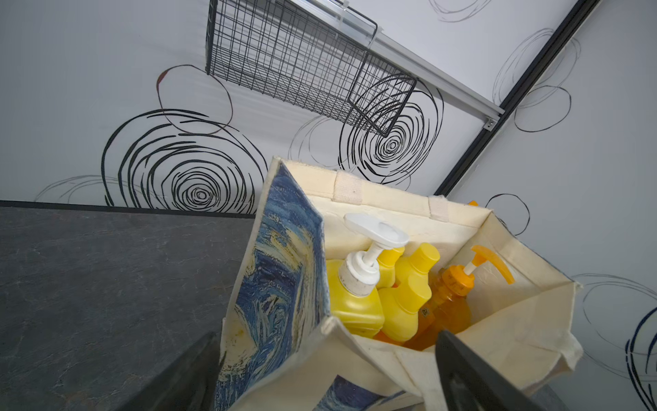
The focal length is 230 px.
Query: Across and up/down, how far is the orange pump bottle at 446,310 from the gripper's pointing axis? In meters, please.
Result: The in-plane displacement from the gripper axis to the orange pump bottle at 446,310 amounts to 0.164m to the right and 0.171m down.
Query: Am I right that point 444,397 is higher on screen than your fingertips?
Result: No.
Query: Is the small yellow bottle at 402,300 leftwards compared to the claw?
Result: No.
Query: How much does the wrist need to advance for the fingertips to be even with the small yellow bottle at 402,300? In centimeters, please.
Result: I'd say 10.5cm.
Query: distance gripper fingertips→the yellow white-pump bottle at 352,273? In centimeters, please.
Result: 10.9cm from the fingertips.
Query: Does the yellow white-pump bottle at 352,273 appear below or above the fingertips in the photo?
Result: The yellow white-pump bottle at 352,273 appears above the fingertips in the photo.
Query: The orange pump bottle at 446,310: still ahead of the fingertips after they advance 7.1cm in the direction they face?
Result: Yes.
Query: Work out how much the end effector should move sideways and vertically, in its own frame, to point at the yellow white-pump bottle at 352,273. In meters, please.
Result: The gripper should go 0.023m to the right and 0.051m down.
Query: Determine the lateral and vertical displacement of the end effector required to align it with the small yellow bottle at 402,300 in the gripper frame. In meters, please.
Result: Aligning the claw with the small yellow bottle at 402,300 in the gripper frame takes 0.077m to the right and 0.094m down.
